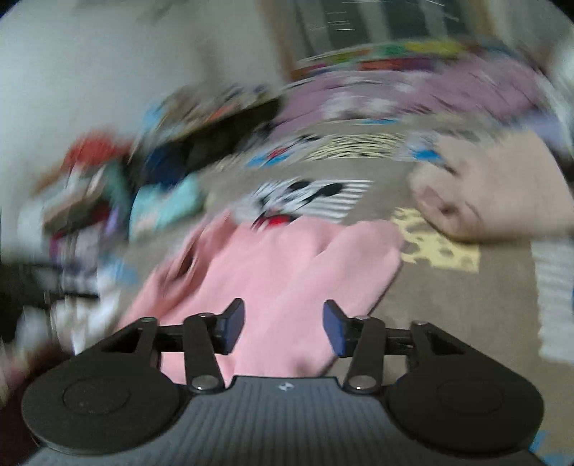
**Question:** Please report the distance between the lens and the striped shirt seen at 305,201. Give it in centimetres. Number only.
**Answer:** 52.7

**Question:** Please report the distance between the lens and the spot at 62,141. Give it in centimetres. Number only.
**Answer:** 121.1

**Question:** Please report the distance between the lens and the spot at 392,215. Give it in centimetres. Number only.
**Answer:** 39.6

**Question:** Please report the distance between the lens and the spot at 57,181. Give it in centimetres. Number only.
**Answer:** 119.2

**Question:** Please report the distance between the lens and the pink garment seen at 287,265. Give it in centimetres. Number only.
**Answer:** 33.4

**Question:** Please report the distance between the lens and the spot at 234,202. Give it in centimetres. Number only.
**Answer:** 64.9

